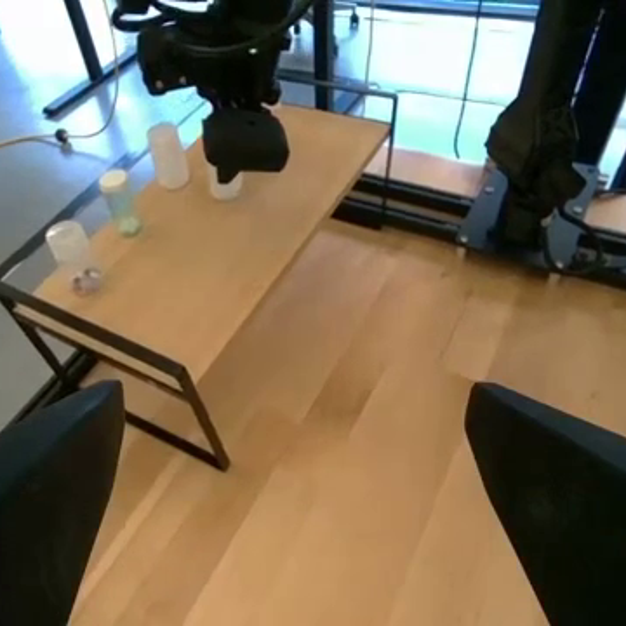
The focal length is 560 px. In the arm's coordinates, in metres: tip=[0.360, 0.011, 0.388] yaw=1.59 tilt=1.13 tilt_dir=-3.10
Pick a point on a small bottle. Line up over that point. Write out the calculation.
Small bottle: pixel (117, 179)
Spot straight below the gripper: below the picture
Error right in the picture ~ -0.136 m
Error up in the picture ~ 0.387 m
Picture right, in the arm's axes = (cos(yaw), sin(yaw)) = (cos(1.59), sin(1.59)) = (-0.019, 1.000)
Picture up, in the arm's axes = (-sin(yaw), cos(yaw)) = (-1.000, -0.019)
Move = error right * picture right + error up * picture up = -0.136 * (-0.019, 1.000) + 0.387 * (-1.000, -0.019) = (-0.384, -0.143) m
Goal = tip + move = (0.360, 0.011) + (-0.384, -0.143) = (-0.024, -0.132) m
Distance to move = sqrt((-0.384)**2 + (-0.143)**2) = 0.410 m
Lined up before the move (within 0.02 m)? 0.410 >= 0.02, so no
